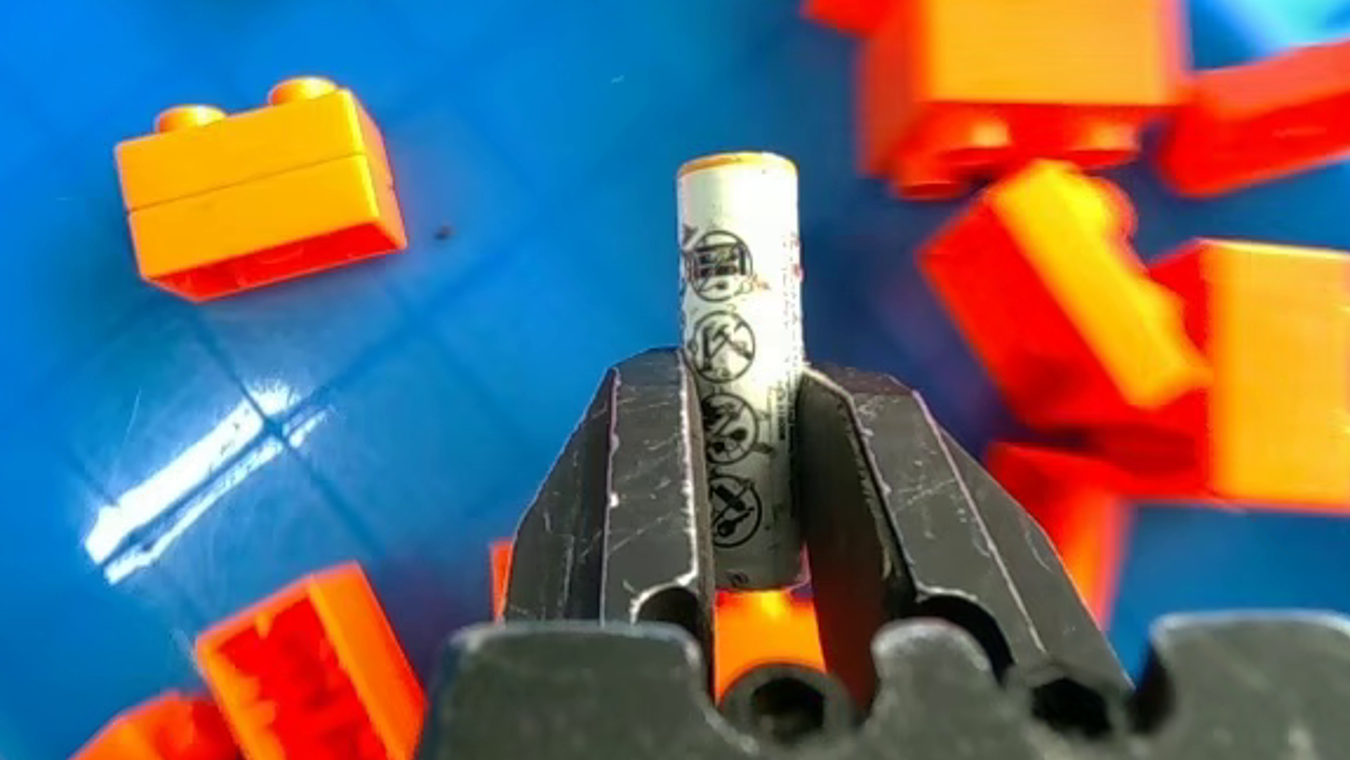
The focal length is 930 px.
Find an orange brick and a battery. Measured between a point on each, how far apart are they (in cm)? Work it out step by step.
Orange brick: at (1012, 60), depth: about 11.9 cm
Battery: at (737, 201), depth: about 10.3 cm
Gap across the image: about 4.2 cm
Depth gap = 11.9 - 10.3 = 1.6 cm
Total distance = sqrt(gap across the image^2 + depth gap^2) = sqrt(4.2^2 + 1.6^2) = 4.5 cm
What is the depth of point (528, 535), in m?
0.07
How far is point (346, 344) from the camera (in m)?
0.14
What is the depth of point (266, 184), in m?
0.13
